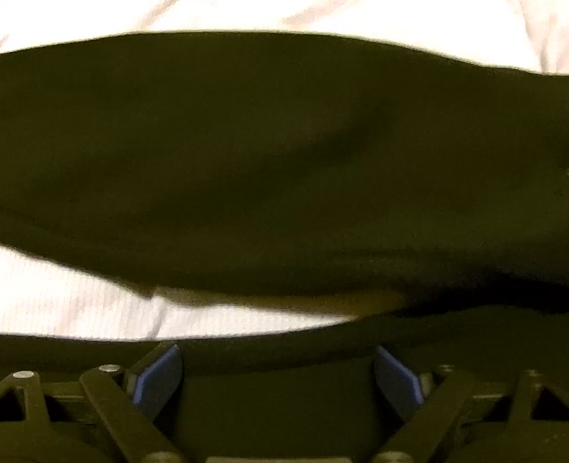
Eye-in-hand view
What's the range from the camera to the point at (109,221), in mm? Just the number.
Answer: 171
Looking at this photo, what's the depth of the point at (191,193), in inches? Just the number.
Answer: 6.9
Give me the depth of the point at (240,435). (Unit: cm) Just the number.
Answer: 12.7
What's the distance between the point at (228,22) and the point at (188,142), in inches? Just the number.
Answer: 5.3
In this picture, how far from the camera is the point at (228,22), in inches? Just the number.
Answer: 10.3
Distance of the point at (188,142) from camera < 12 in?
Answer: yes
